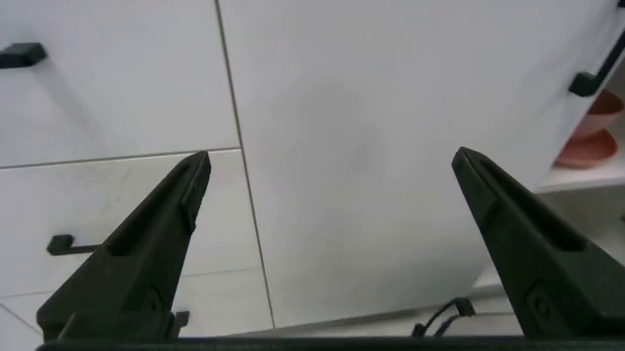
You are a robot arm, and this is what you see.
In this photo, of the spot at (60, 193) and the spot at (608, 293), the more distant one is the spot at (60, 193).
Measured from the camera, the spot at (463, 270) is 52 cm away.
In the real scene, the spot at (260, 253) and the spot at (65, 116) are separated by 26 cm, point to point.
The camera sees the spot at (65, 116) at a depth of 27 cm.
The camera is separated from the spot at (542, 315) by 8 cm.
